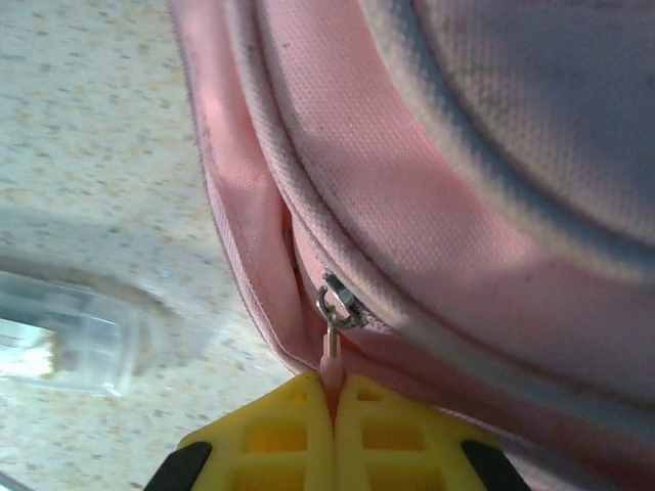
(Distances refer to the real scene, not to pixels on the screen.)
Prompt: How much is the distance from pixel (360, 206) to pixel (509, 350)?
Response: It comes to 4.6 centimeters.

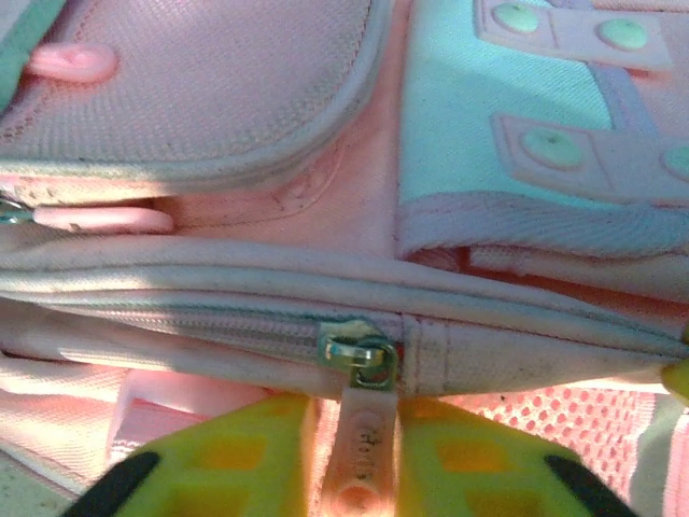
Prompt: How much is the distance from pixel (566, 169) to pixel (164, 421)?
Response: It comes to 10.3 centimeters.

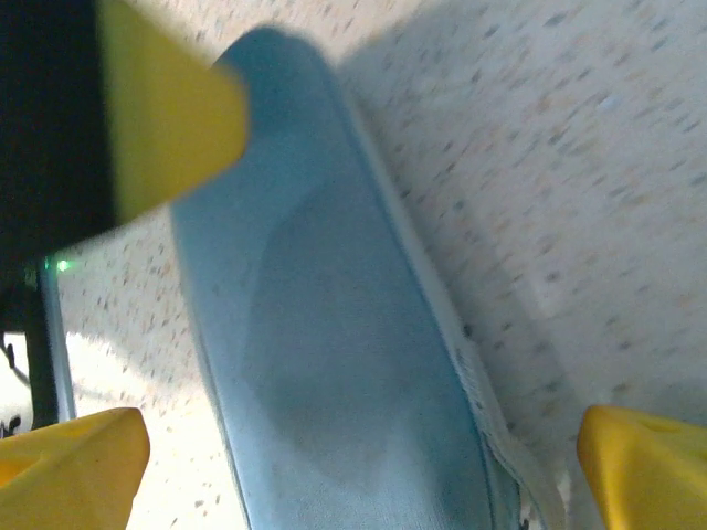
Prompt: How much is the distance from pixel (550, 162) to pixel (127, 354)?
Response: It comes to 19.1 centimeters.

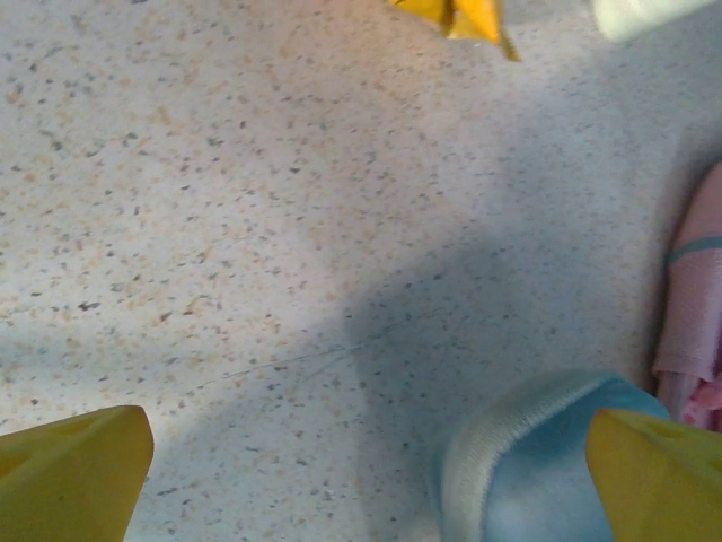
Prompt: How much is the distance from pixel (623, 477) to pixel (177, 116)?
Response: It comes to 18.3 centimeters.

